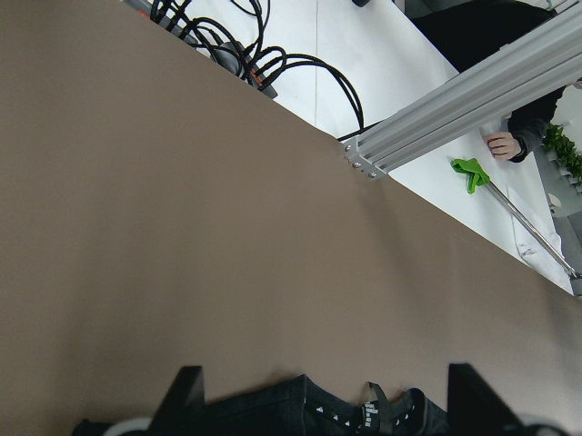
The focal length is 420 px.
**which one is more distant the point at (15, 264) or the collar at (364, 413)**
The collar at (364, 413).

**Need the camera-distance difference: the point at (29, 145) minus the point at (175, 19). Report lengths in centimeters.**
-18.2 cm.

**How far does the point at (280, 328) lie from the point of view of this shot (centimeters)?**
39.0 cm.

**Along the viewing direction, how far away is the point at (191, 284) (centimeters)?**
34.5 cm.

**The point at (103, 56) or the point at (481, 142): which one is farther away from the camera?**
The point at (481, 142).

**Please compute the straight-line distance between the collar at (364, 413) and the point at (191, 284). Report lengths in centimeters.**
21.9 cm.

